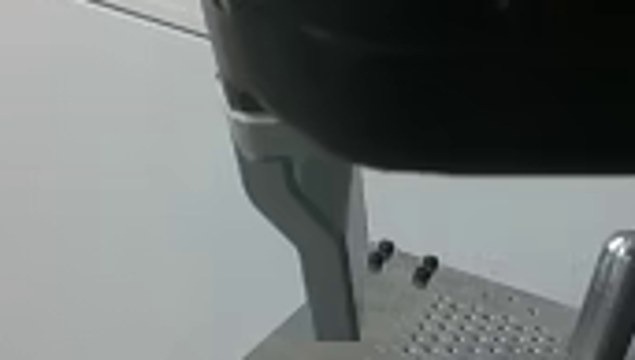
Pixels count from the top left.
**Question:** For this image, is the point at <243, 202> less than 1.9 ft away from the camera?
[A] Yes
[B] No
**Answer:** [B]

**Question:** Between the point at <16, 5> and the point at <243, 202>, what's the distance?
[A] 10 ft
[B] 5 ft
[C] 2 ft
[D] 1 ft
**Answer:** [D]

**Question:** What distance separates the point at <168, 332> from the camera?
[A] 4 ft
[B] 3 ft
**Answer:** [A]

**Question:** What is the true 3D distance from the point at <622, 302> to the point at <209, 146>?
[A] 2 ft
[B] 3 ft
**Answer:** [B]

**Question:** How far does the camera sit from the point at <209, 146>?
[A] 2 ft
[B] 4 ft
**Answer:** [B]

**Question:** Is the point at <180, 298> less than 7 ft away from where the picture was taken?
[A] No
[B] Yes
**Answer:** [B]

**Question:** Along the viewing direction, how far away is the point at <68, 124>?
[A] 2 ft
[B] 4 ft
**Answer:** [B]

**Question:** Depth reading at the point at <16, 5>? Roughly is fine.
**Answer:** 4 ft.

